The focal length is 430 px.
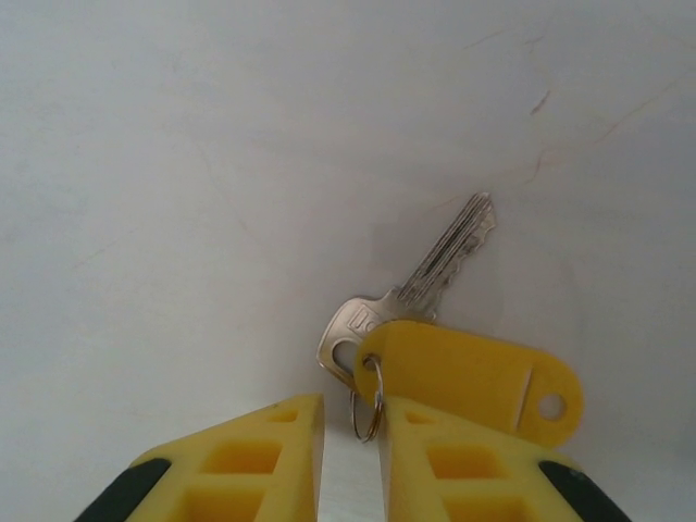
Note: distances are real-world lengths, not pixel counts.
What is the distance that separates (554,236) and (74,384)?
0.413ft

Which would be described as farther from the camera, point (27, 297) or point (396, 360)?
point (27, 297)

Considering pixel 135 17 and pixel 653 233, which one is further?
pixel 135 17

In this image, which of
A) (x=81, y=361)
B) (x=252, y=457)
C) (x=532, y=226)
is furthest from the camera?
(x=81, y=361)

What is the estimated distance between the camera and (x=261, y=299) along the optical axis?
104 millimetres

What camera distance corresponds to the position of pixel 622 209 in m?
0.089

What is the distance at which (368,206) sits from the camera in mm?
98

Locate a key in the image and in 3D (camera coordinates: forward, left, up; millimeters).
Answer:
(435, 272), at (95, -20, -3)

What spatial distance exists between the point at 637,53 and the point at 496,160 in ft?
0.115

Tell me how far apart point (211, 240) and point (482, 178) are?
66mm

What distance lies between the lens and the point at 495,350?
9.1 cm

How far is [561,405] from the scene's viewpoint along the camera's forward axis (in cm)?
9.0

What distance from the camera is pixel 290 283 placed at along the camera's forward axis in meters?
0.102

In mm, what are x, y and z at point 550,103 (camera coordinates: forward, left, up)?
(91, -44, 34)

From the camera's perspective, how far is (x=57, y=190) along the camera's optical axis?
0.114 meters

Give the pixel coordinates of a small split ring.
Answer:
(368, 400)

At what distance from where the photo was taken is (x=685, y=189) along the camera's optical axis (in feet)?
0.283

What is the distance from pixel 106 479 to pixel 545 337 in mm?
117

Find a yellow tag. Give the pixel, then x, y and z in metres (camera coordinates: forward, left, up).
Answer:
[479, 375], at (0.091, -0.029, -0.025)

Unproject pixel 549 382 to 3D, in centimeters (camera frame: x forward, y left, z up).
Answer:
(9.0, -4.3, -2.6)
